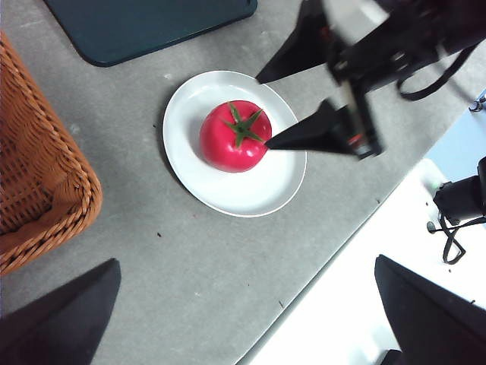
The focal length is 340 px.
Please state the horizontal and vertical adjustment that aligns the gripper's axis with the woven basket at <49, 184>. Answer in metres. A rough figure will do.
It's 0.18 metres to the left and 0.04 metres down.
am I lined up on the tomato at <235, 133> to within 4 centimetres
yep
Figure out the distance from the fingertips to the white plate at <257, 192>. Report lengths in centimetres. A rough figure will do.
Something like 30 centimetres.
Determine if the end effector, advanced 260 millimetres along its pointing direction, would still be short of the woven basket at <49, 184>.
nope
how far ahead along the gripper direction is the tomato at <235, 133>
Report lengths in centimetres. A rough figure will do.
About 25 centimetres, forward only.
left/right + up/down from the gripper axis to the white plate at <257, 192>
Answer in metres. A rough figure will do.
To line the gripper up with the white plate at <257, 192> in its own frame, it should move 0.01 metres to the right and 0.09 metres down.
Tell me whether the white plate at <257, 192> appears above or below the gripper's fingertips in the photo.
In the photo, the white plate at <257, 192> is above the gripper's fingertips.
